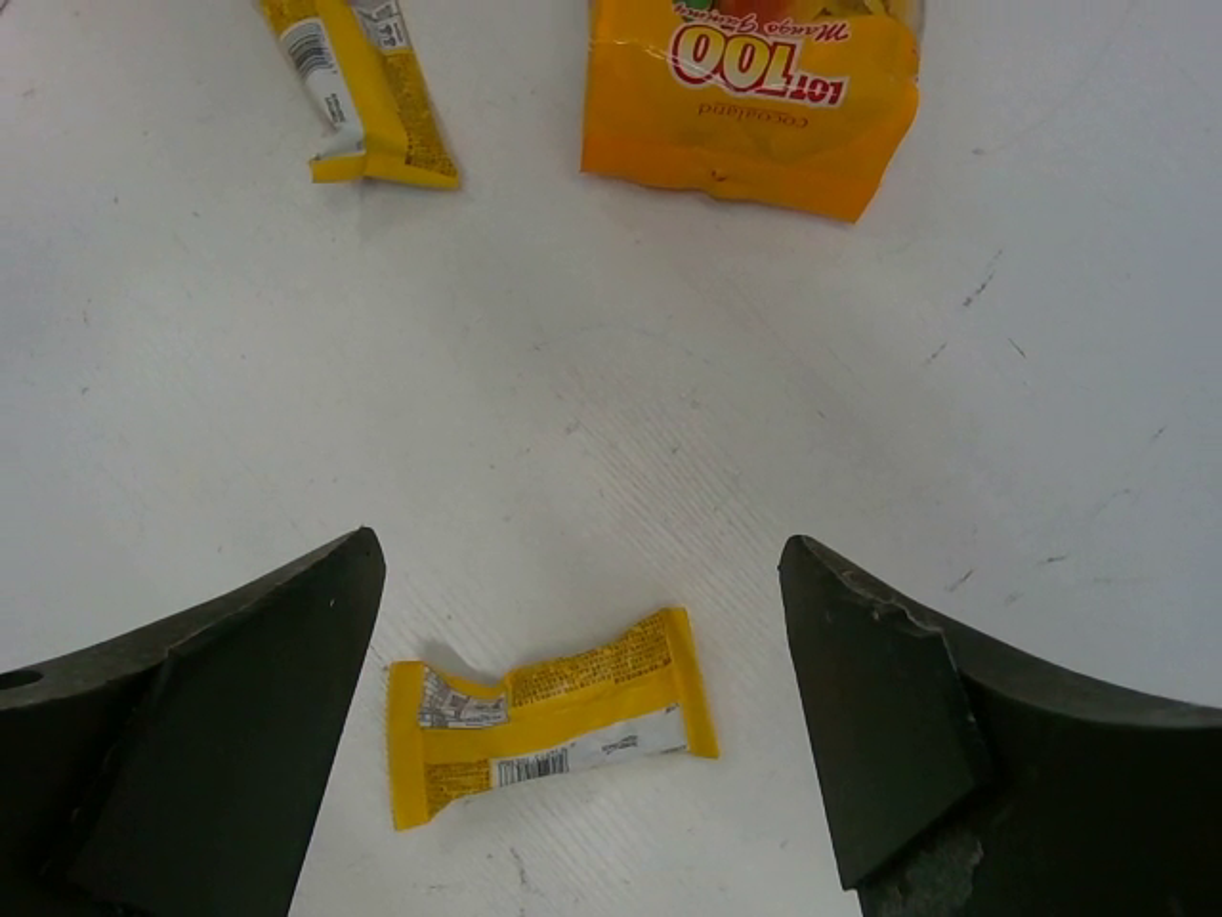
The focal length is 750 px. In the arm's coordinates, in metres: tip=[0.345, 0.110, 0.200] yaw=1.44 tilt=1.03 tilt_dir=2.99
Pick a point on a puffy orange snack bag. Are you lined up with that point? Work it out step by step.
Puffy orange snack bag: pixel (739, 100)
Where the gripper would land if lowered vertically: (580, 567)
Gap right in the picture ≈ 0.058 m
Gap up in the picture ≈ 0.178 m
Picture right, in the arm's axes = (cos(yaw), sin(yaw)) = (cos(1.44), sin(1.44)) = (0.130, 0.991)
Picture up, in the arm's axes = (-sin(yaw), cos(yaw)) = (-0.991, 0.130)
Move = gap right · picture right + gap up · picture up = 0.058 · (0.130, 0.991) + 0.178 · (-0.991, 0.130) = (-0.169, 0.081) m
New position = tip + move = (0.345, 0.110) + (-0.169, 0.081) = (0.176, 0.191) m
Length of the move = √((-0.169)² + 0.081²) = 0.187 m
Lined up (within 0.02 m)? 0.187 ≥ 0.02, so no
